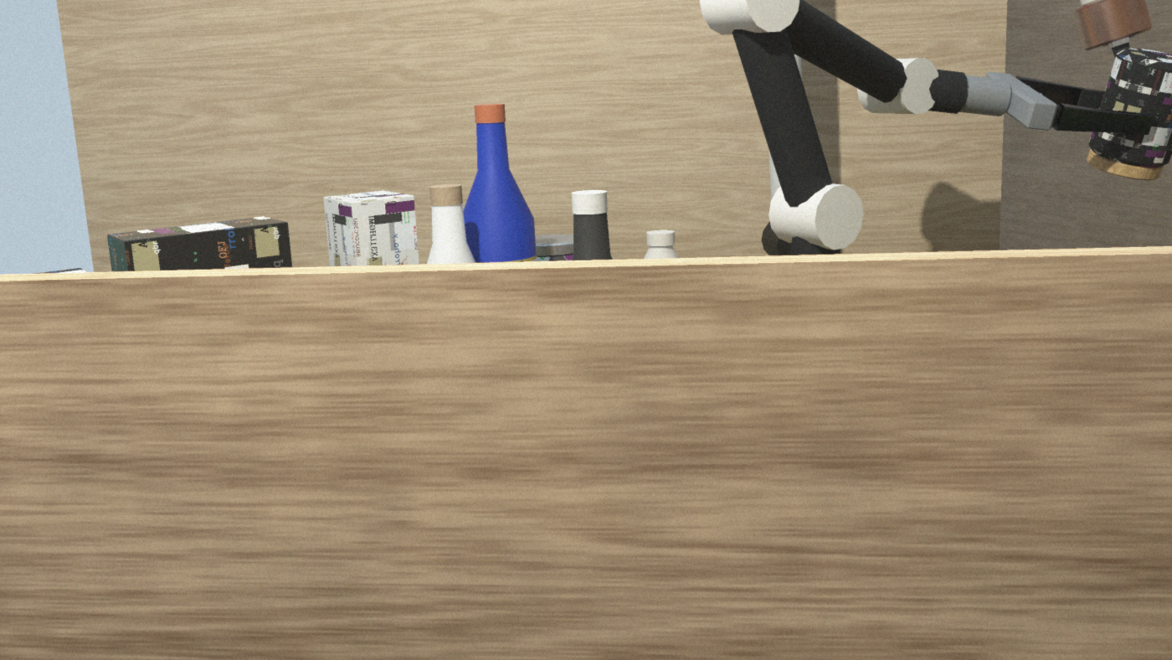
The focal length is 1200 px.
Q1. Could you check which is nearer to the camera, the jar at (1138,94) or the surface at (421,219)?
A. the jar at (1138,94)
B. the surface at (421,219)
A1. A

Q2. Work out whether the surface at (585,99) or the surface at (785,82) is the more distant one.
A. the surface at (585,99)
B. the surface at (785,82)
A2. A

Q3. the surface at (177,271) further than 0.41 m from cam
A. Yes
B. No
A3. A

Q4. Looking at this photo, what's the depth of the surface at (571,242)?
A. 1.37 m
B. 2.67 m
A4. A

